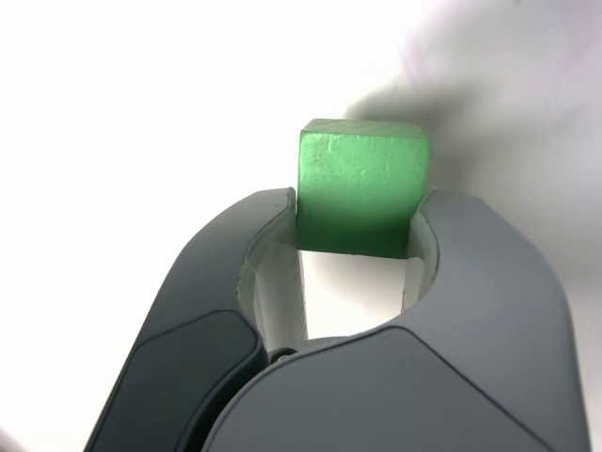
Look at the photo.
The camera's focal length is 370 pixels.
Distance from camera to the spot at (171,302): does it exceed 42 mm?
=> yes
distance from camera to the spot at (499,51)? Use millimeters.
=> 157 mm
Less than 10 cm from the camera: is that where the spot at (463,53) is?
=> no
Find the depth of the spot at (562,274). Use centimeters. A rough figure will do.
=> 20 cm
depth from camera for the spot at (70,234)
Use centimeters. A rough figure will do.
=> 26 cm
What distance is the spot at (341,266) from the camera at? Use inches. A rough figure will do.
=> 9 in
